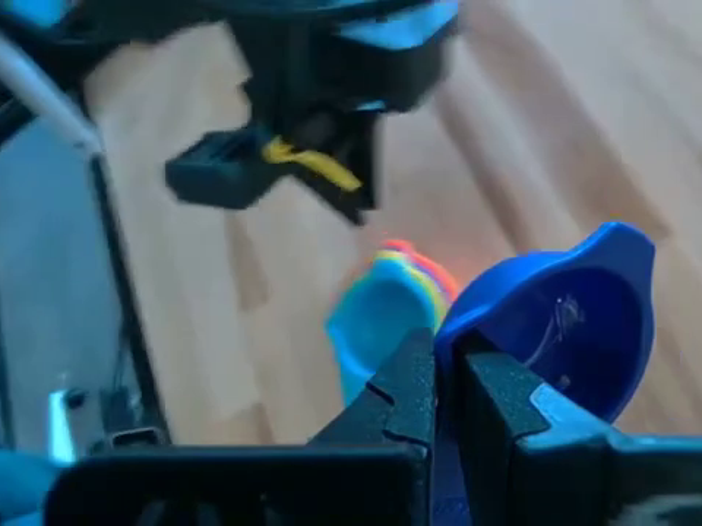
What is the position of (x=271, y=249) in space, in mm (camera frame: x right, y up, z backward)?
(-64, 11, -399)

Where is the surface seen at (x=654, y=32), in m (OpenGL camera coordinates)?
(0.201, 0.153, -0.295)

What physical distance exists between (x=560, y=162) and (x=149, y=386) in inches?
14.91

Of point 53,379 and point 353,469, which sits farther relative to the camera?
point 53,379

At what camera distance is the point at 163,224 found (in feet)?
1.508

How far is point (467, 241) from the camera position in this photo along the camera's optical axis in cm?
32.6

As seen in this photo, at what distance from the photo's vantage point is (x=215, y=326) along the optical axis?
409 millimetres

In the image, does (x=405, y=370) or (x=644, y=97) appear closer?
(x=405, y=370)

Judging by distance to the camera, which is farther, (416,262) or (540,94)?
(540,94)

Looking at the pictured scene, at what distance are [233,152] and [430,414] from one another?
182 mm

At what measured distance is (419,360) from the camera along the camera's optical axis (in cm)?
8.4

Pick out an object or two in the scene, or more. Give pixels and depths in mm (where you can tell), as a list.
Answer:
- bowl (483, 329)
- blue-purple cup (571, 322): 116 mm

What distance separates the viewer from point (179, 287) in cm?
43.5

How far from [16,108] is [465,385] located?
0.678 meters

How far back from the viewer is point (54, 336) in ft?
5.746

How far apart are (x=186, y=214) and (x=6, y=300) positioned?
6.166 ft

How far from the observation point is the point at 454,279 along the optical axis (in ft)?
1.063

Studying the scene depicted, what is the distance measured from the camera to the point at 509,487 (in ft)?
0.198
